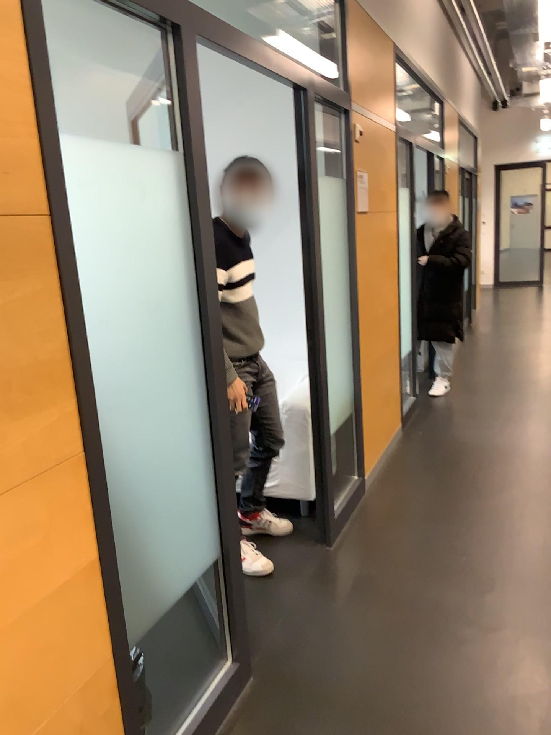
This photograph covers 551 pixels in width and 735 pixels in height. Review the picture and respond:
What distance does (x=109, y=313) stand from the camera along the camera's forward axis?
1.44 meters

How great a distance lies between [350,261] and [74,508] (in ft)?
7.68

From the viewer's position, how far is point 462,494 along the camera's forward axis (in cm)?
338

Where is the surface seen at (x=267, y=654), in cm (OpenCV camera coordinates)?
(-3, 107, 220)

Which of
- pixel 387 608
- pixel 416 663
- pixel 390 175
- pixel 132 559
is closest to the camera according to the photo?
pixel 132 559

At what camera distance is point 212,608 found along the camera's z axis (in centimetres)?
247

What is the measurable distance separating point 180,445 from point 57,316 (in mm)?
637

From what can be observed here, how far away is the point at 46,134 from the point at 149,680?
164 centimetres

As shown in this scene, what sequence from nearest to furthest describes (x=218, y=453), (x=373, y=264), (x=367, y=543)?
(x=218, y=453)
(x=367, y=543)
(x=373, y=264)

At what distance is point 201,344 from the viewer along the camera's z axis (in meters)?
1.83

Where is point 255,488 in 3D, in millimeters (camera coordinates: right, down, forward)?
(-94, 644, 3053)

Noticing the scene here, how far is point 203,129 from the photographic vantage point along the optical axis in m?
3.69

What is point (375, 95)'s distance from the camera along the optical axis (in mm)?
3768

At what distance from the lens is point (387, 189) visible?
13.2 ft

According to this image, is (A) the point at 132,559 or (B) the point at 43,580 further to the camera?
(A) the point at 132,559

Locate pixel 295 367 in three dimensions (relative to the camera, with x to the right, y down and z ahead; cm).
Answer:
(14, 5, 395)

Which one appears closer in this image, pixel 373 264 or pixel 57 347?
pixel 57 347

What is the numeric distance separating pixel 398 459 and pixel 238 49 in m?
2.73

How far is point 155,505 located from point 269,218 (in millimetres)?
2557

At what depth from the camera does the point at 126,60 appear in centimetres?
405

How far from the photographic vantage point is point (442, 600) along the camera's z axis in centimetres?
245

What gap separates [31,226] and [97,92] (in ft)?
11.4

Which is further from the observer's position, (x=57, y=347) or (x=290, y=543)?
(x=290, y=543)
